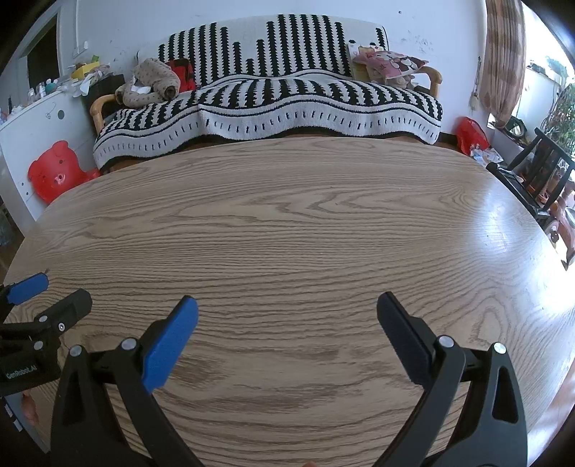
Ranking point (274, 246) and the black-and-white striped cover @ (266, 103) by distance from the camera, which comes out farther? black-and-white striped cover @ (266, 103)
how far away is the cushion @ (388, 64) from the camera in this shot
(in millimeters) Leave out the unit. 740
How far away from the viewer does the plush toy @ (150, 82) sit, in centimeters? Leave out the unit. 79.2
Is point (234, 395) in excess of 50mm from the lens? yes
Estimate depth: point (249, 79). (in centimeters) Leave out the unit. 99.6
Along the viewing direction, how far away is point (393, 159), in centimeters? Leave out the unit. 32.9
